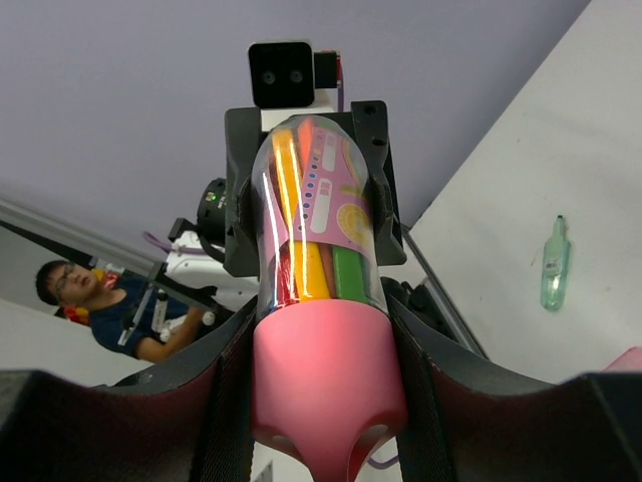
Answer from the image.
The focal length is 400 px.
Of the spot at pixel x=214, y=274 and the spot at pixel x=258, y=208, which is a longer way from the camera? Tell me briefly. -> The spot at pixel x=214, y=274 is the more distant one.
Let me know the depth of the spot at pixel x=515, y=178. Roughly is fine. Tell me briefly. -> Roughly 56cm.
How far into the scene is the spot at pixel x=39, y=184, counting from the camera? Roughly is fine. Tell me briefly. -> Somewhere near 65cm.
